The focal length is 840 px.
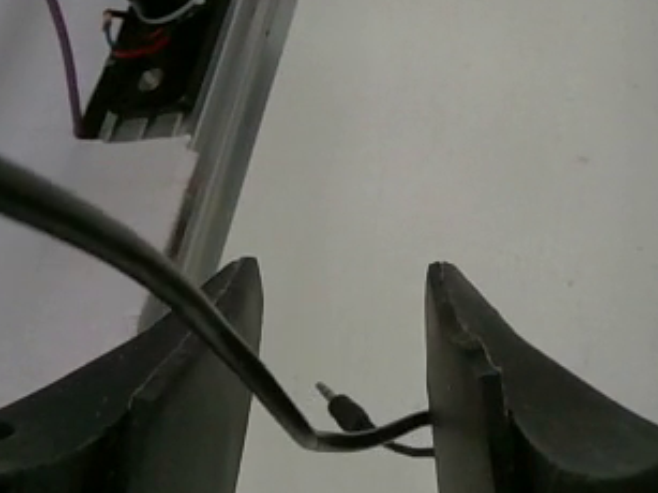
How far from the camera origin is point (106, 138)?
23.11 inches

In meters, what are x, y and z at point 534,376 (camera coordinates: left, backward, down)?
(-0.023, -0.095, 0.015)

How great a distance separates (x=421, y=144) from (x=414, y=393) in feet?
0.461

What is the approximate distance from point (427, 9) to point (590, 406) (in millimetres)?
449

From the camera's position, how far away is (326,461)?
0.390m

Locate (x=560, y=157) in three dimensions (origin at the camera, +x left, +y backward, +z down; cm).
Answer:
(-11.5, -41.0, -4.4)

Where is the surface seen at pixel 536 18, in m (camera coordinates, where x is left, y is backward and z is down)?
(-0.117, -0.460, -0.129)

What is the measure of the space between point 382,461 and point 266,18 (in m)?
0.324

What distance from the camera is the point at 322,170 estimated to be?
479mm

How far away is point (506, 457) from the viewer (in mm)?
75

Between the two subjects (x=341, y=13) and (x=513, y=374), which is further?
(x=341, y=13)

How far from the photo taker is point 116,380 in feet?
0.309

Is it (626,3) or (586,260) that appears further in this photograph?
(626,3)

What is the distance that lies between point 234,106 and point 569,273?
0.845 ft

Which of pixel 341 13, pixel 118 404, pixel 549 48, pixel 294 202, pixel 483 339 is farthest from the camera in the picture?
pixel 341 13

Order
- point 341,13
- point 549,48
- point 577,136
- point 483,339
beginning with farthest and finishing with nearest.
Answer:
point 341,13 > point 549,48 > point 577,136 > point 483,339

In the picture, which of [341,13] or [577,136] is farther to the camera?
[341,13]

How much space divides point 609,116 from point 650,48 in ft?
0.149

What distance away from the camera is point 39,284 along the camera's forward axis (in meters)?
0.543

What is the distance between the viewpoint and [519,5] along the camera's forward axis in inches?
18.54

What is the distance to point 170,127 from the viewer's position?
560 mm

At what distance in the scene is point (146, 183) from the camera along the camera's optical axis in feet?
1.786
